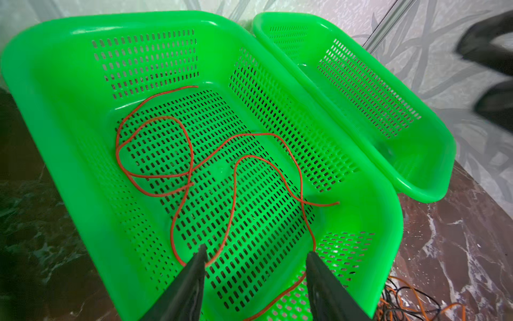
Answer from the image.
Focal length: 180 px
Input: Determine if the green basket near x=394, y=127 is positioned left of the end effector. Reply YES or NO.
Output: NO
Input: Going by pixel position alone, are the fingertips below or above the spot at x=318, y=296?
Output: above
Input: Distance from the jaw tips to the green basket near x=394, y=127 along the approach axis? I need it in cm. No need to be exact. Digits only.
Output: 32
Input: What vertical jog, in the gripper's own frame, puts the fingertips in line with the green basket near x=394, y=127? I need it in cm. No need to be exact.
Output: down 3
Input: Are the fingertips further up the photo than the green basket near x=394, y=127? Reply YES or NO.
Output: NO
